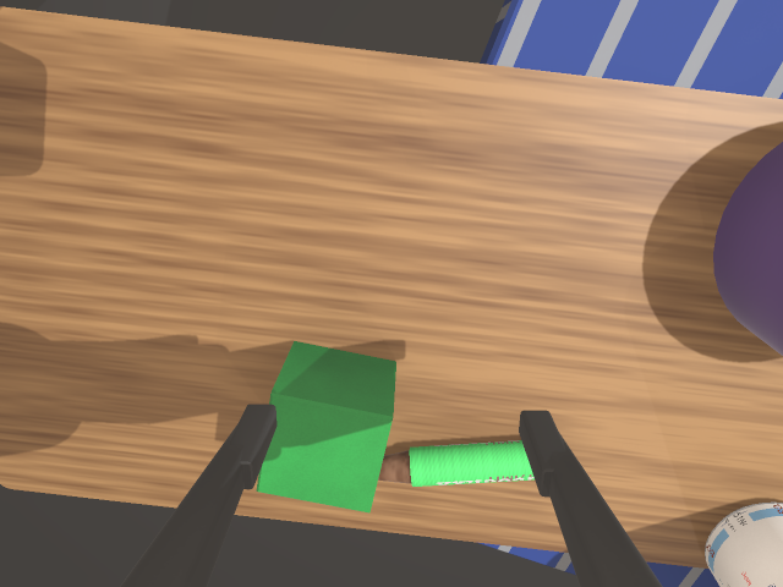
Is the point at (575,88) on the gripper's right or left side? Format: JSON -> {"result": "right"}
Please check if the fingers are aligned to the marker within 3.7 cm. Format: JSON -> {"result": false}
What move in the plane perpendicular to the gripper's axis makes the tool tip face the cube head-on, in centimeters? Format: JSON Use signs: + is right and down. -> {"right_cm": -2.5, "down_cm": 2.0}
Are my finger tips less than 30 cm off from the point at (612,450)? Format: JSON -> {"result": true}
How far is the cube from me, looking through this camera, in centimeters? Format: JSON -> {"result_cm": 21.3}
